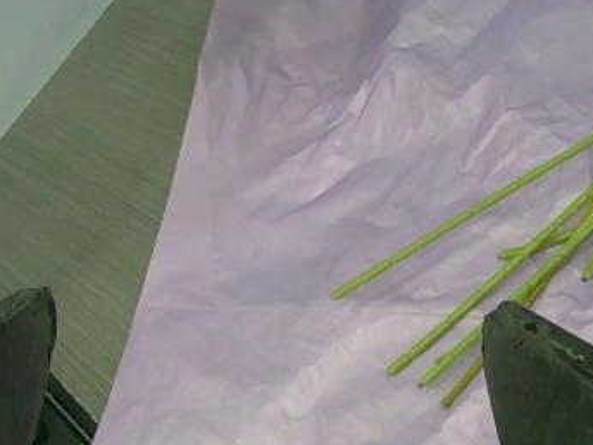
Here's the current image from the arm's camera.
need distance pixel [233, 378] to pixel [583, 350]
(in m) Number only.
0.361

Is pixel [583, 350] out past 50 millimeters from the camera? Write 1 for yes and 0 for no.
1

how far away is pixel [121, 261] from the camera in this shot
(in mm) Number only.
573

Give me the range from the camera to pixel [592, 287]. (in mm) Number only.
380

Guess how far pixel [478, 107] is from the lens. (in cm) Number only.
46.5

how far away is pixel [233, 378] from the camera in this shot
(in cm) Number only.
45.7

